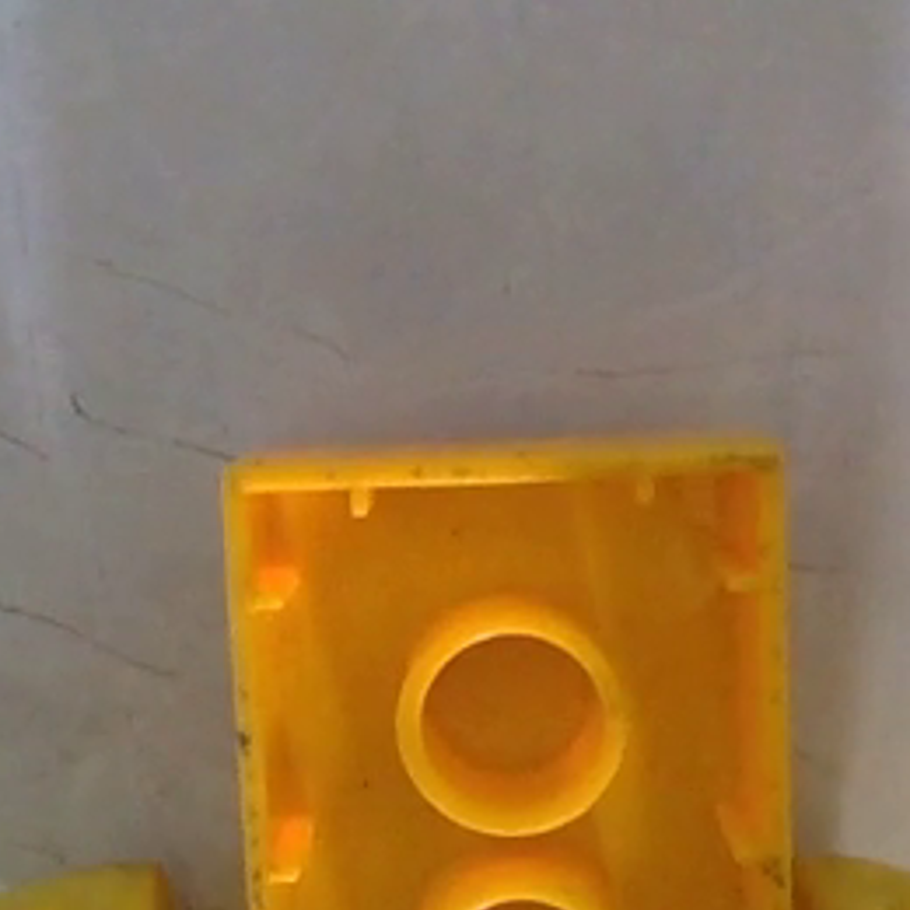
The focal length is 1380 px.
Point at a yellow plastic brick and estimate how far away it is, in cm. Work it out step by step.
Location: (512, 656)
Endpoints: (251, 852), (786, 843)
Size in pixels = √((786 - 251)² + (852 - 843)²) = 535 px
Actual size ≈ 3.1 cm
Distance from the camera = focal length × actual size / size in pixels = 1380 × 3.1 / 535 = 8.0 cm
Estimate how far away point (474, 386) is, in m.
0.091
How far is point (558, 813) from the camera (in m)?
0.080
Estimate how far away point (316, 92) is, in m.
0.089
